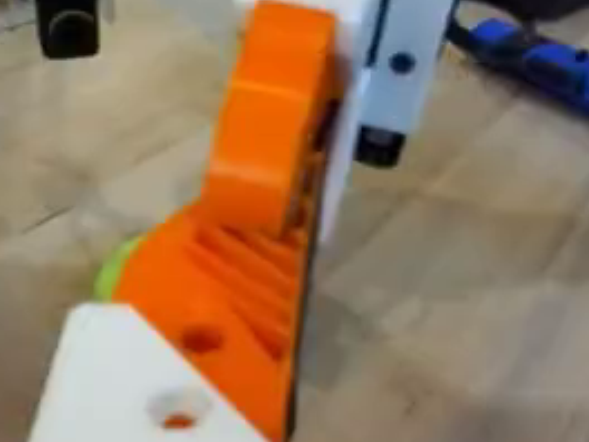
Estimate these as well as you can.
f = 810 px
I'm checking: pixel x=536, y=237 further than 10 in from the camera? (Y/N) Y
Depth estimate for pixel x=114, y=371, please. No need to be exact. 4 in
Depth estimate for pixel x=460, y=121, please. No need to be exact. 24 in
